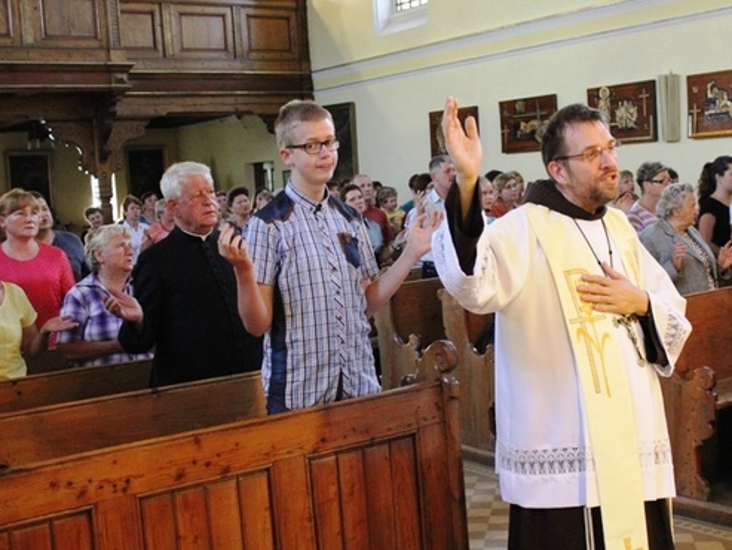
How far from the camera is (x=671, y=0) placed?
32.1ft

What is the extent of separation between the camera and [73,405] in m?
3.48

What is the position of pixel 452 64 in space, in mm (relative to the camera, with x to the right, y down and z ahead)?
(1041, -2539, 12481)

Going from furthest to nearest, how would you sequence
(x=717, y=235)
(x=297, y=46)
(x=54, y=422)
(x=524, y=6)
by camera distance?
(x=297, y=46) > (x=524, y=6) > (x=717, y=235) > (x=54, y=422)

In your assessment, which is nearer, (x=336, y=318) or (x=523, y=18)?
(x=336, y=318)

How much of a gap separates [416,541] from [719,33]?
25.1 feet

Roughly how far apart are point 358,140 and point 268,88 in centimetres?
143

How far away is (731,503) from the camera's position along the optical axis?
16.3 ft

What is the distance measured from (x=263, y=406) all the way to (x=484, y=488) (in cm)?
197

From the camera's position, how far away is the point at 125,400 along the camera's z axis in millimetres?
3612

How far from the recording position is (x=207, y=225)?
3854 millimetres

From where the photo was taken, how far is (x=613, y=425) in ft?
8.89

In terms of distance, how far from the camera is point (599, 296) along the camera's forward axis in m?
2.70

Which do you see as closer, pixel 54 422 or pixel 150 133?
pixel 54 422

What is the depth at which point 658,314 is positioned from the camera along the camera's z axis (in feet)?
9.07

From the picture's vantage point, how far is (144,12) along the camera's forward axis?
1308 cm

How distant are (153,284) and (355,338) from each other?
111 cm

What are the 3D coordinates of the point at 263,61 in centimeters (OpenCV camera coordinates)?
(-139, -290, 1414)

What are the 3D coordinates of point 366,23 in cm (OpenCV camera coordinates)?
(0, -335, 1379)

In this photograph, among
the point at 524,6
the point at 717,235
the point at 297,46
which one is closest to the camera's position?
the point at 717,235

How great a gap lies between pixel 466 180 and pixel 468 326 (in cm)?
376

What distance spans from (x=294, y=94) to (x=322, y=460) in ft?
39.4

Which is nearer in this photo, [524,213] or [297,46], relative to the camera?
[524,213]
